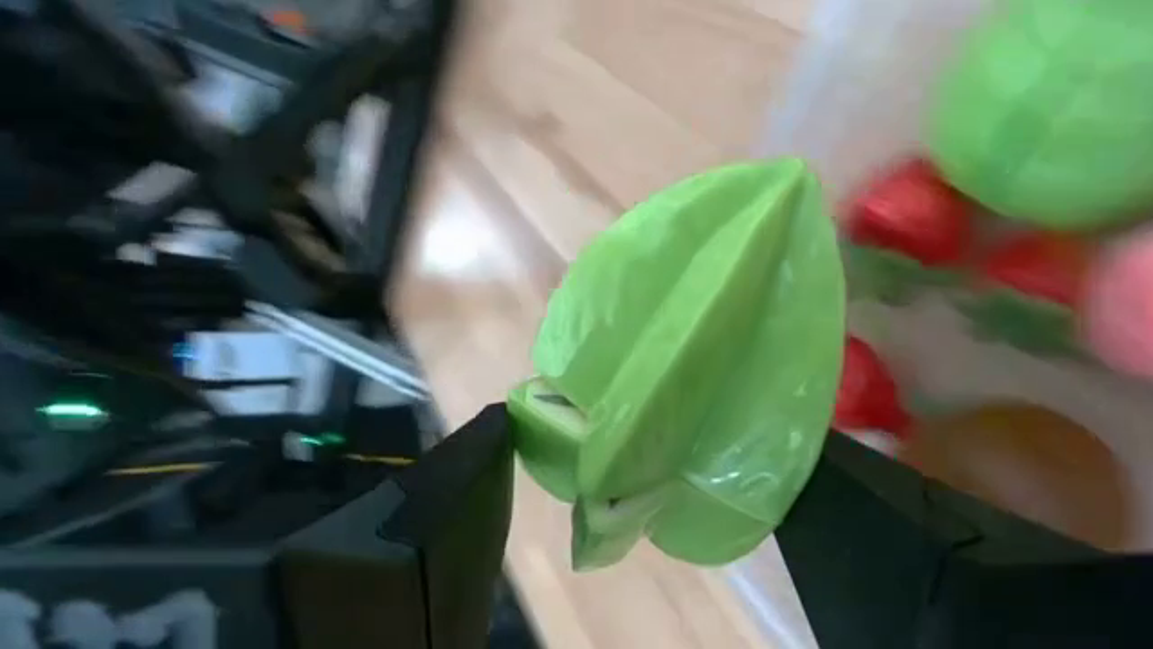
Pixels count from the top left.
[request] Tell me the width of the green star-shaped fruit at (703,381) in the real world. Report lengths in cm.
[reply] 4.4 cm
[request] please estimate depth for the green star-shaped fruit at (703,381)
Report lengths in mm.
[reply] 79 mm
